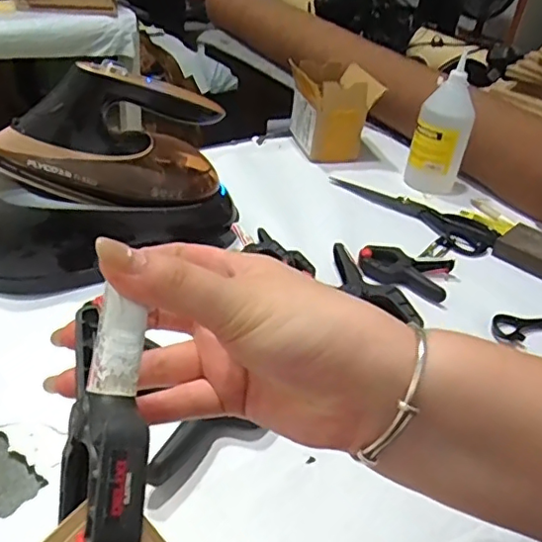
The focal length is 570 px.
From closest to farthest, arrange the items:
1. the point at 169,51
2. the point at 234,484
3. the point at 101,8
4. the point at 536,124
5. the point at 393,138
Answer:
1. the point at 234,484
2. the point at 536,124
3. the point at 393,138
4. the point at 101,8
5. the point at 169,51

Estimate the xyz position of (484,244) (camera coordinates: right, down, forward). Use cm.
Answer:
(28.0, -3.4, 75.3)

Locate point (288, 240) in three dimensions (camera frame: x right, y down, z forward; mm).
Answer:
(23, -40, 757)

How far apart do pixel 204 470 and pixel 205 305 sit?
0.797 feet

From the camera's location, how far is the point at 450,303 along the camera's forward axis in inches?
25.12

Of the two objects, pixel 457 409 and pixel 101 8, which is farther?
pixel 101 8

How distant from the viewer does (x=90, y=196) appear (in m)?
0.587

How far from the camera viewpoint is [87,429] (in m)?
0.218

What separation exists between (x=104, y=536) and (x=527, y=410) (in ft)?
0.582

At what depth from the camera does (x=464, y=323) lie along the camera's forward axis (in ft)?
2.078

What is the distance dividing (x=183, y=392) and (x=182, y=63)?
2.032 m

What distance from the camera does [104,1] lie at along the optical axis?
1.593m

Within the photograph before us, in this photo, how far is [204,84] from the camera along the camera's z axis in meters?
2.206

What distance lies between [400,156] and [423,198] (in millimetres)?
123

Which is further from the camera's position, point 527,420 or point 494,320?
point 494,320

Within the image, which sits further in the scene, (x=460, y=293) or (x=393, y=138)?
(x=393, y=138)

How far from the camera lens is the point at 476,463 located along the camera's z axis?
0.252 m

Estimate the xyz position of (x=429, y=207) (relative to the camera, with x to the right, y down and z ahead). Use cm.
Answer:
(22.8, -9.2, 82.4)

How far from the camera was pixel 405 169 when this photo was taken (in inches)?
35.47

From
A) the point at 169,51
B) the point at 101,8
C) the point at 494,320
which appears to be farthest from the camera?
the point at 169,51

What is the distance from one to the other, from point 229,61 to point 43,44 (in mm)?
494

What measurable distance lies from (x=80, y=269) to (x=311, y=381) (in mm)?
458

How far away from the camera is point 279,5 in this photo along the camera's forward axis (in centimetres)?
128.7
